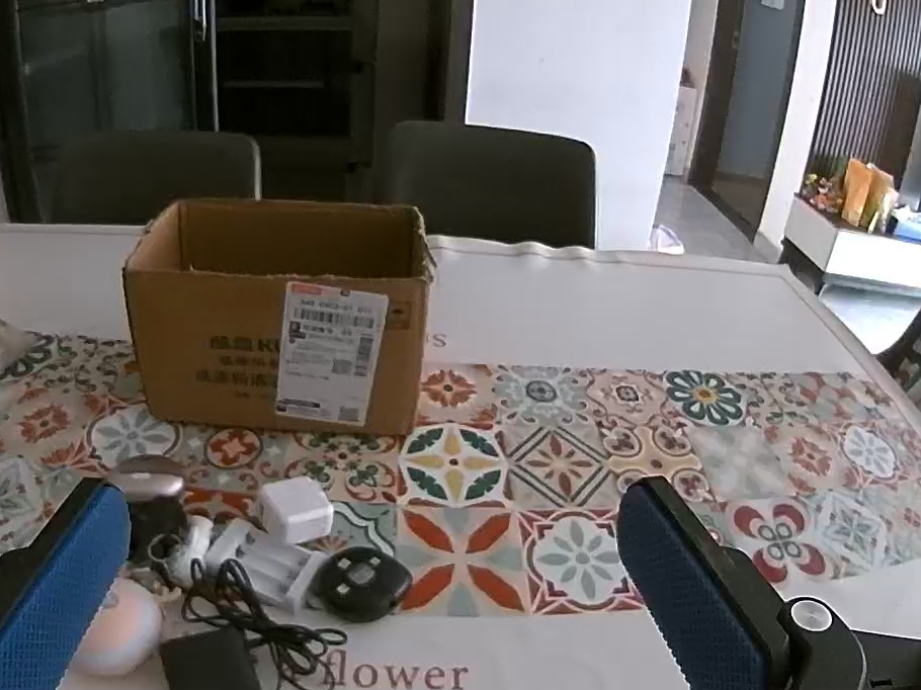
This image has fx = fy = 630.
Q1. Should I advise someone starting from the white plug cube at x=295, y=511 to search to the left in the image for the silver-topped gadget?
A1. Yes.

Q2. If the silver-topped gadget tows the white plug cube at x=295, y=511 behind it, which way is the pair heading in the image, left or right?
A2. Left.

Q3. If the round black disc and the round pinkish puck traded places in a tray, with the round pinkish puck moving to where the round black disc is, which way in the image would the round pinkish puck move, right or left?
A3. Right.

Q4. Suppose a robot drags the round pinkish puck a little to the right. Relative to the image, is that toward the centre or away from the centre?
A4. Toward the centre.

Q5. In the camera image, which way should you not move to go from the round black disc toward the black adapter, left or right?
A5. Right.

